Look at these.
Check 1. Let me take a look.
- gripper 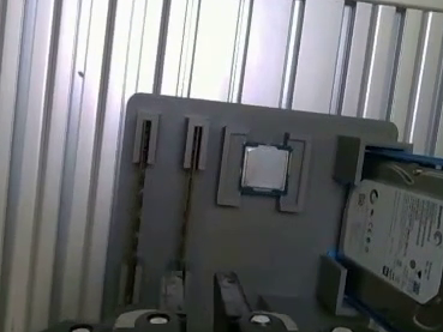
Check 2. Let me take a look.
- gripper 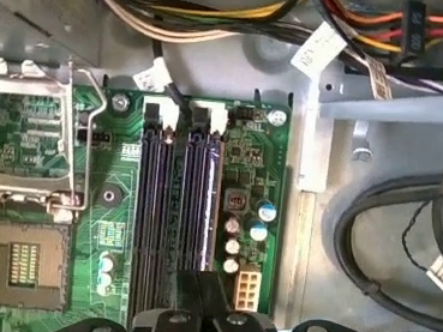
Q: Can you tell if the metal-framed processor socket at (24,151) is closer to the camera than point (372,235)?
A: yes
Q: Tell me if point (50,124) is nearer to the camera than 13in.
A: yes
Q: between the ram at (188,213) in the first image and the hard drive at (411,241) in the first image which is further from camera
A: the ram
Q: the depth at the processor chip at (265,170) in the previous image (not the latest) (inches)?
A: ~13.9in
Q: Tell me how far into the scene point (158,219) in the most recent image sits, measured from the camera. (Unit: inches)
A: ~8.5in
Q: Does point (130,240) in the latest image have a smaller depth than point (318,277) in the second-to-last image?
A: yes
